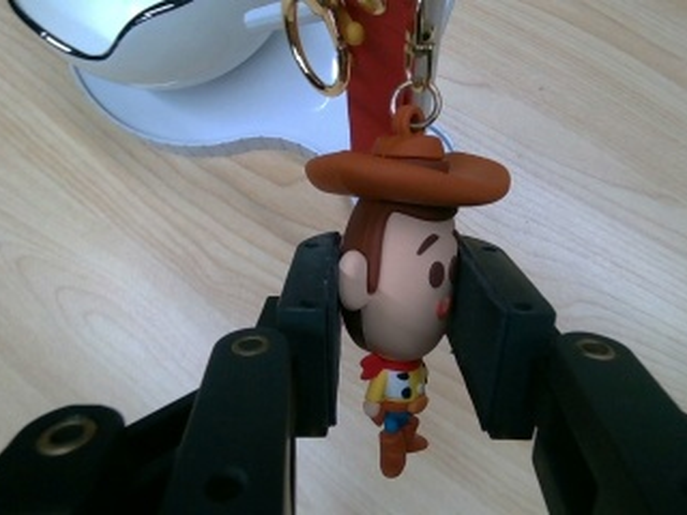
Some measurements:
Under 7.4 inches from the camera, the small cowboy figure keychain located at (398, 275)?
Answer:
Yes
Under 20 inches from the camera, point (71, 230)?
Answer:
Yes
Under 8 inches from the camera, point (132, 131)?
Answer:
No
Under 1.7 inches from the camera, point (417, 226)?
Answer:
No
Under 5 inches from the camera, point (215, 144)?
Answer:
No
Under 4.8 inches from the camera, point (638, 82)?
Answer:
No
